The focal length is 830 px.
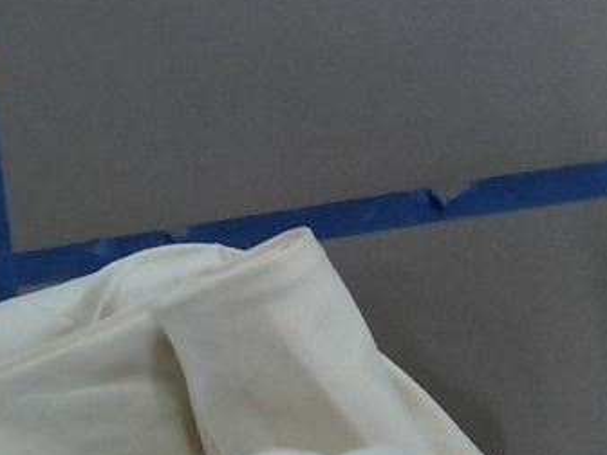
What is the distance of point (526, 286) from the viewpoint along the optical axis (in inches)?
9.09

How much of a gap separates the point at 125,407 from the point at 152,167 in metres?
0.068

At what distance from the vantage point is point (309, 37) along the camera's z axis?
0.237 m

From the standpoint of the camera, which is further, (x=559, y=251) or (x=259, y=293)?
(x=559, y=251)

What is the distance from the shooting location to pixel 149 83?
240 mm

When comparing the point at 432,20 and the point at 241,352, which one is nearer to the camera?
the point at 241,352

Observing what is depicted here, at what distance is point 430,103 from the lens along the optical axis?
234mm

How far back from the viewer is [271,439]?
0.198 metres

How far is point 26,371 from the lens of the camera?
0.710ft

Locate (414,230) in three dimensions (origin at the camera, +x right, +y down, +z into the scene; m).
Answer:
(0.030, 0.001, 0.233)

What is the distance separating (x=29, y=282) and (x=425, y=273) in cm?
11.4

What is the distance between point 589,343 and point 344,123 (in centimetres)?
8.8

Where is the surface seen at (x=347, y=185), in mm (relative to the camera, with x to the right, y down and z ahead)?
(12, -12, 235)

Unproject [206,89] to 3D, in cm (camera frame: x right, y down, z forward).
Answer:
(-2.8, -4.0, 23.9)

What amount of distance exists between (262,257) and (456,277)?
0.066 meters

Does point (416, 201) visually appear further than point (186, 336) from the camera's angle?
Yes

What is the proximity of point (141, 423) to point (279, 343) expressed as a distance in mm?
55

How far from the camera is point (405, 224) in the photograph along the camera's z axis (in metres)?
0.234

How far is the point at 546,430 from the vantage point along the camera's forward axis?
22.9cm

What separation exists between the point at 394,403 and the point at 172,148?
0.313 feet

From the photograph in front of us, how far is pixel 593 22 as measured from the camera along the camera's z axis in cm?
23.2
